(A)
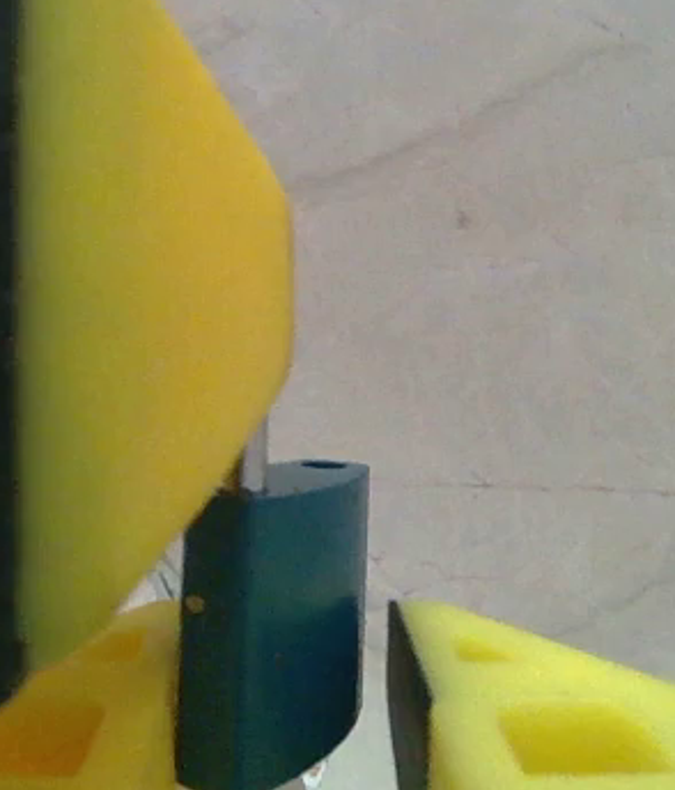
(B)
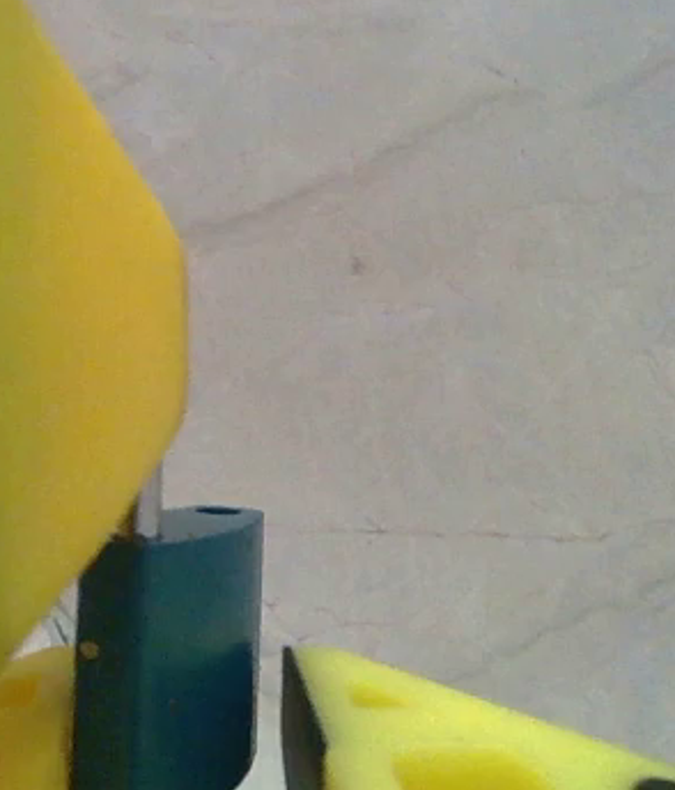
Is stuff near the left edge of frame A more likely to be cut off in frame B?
yes
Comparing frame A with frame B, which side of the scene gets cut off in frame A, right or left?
right
